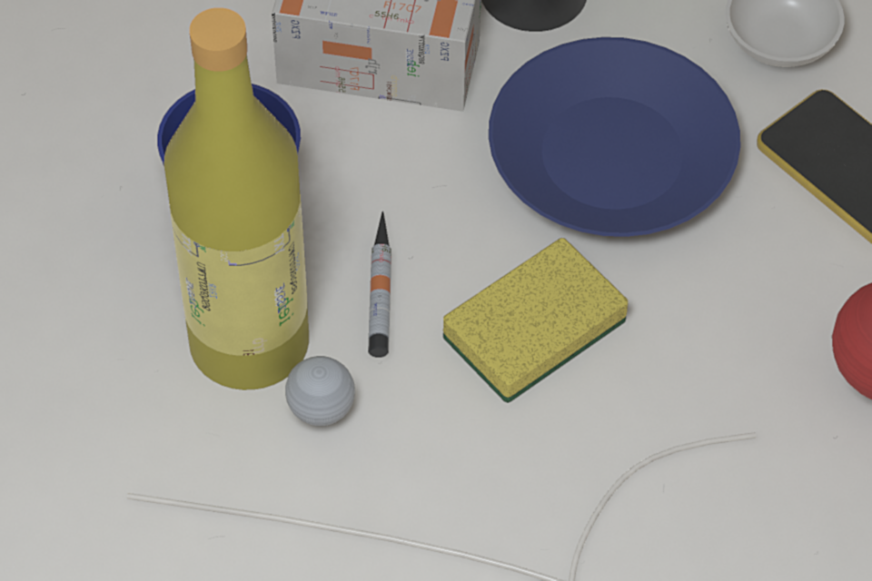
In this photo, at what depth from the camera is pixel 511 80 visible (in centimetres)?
164.7

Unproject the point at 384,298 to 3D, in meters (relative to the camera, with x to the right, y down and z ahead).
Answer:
(-0.032, 0.005, 1.562)

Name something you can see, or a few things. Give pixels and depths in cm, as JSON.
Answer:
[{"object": "sponge", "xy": [534, 320], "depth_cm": 153.9}, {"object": "bottle", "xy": [236, 219], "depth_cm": 138.7}]

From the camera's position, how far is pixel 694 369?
1548 mm

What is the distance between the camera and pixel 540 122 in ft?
5.411

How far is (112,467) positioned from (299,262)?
0.571ft

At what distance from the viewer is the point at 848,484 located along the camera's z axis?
1502 mm

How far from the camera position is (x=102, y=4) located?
1.713 m

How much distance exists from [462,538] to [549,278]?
18.3 centimetres

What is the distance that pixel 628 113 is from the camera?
1657 millimetres

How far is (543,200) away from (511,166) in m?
0.032

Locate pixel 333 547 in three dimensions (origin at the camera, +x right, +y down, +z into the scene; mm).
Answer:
(-61, 154, 1475)

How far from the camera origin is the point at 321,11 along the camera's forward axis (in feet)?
5.297

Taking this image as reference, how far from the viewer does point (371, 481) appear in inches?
59.10

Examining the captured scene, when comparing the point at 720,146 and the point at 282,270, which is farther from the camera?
the point at 720,146

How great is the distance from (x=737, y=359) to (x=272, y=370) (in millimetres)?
291

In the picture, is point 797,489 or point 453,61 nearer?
point 797,489

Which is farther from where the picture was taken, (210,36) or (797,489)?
(797,489)
